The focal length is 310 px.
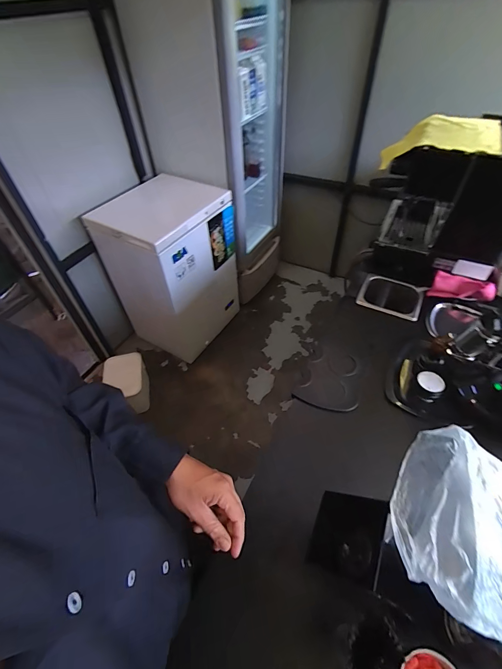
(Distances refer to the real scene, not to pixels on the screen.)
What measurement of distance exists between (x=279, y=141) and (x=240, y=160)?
0.372 meters

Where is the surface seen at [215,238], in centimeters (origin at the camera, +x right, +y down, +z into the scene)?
(-18.5, -49.9, 163.7)

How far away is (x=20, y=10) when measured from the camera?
3.290 feet

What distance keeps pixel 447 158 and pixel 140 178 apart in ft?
4.829

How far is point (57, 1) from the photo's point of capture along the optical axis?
106.3cm

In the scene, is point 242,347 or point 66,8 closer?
point 66,8

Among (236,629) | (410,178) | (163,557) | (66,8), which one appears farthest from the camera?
(66,8)

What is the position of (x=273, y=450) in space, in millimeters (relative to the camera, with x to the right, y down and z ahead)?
(58, 293, 794)

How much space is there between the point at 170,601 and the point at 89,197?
1793mm

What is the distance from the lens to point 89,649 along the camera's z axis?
215 mm

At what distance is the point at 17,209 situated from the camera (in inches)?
48.62

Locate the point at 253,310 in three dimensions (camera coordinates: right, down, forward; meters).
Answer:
(0.016, -0.181, 2.347)

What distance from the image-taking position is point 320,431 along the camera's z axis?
2.574 feet

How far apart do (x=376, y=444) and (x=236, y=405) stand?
44.78 inches

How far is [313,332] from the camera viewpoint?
7.002 feet

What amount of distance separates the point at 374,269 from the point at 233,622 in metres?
1.028

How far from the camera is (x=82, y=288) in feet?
5.521

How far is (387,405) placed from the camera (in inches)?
29.11

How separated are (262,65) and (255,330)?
149.6cm

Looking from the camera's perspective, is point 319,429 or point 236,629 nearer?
point 236,629

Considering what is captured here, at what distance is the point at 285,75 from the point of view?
1.748m

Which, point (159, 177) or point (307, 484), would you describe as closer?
point (307, 484)

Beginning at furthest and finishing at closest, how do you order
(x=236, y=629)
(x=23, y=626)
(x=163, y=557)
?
(x=236, y=629)
(x=163, y=557)
(x=23, y=626)
